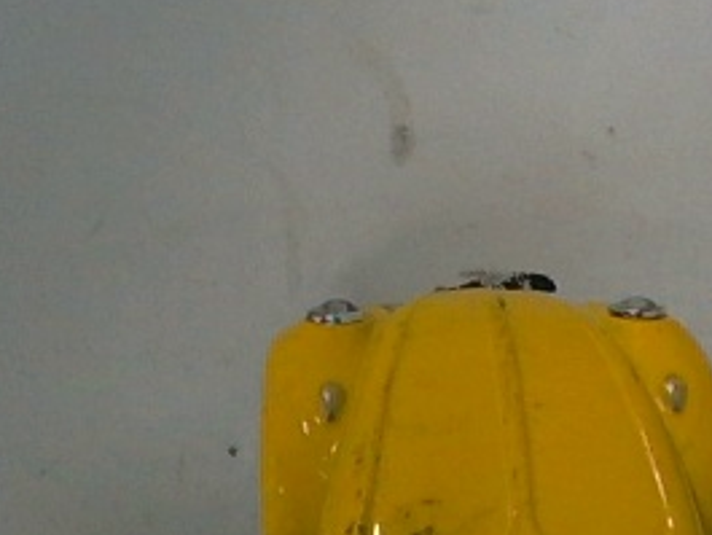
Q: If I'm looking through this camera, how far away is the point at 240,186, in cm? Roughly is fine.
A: 13 cm
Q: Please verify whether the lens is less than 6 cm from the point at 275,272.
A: Nope
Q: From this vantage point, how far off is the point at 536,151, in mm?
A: 137 mm
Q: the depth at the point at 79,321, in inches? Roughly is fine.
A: 5 in
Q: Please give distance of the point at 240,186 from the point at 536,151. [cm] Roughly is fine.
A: 4 cm
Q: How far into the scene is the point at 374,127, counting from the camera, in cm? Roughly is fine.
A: 14 cm
